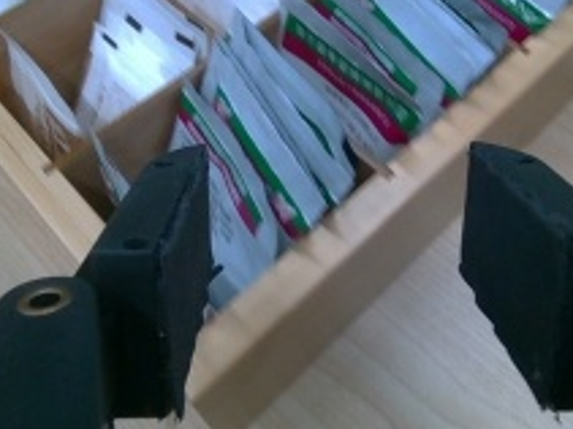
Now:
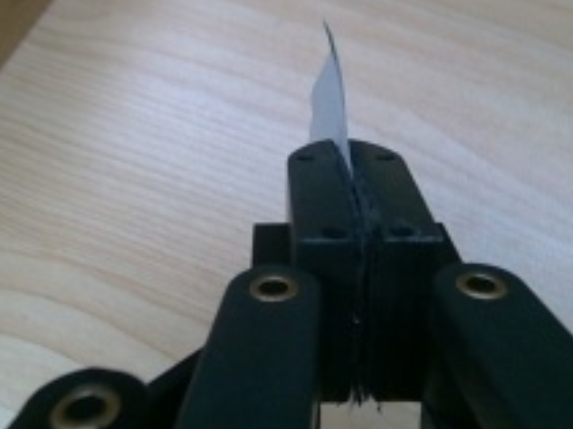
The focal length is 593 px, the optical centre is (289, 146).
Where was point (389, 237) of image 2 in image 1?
on the gripper
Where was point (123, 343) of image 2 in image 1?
out of view
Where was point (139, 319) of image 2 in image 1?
out of view
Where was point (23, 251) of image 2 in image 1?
[490, 402]
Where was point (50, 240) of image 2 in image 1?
[517, 401]
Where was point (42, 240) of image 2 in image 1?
[509, 398]
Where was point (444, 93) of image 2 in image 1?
out of view
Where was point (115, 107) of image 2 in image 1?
out of view
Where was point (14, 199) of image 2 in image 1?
[482, 345]
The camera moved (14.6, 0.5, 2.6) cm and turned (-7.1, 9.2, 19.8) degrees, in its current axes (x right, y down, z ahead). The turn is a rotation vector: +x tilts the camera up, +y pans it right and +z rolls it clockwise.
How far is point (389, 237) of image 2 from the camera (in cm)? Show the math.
Match in image 1: it moves with the camera, so can't triangulate
Depth ≈ 7.9 cm
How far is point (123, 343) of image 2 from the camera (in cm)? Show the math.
Match in image 1: out of view, so can't triangulate
Depth ≈ 18.1 cm
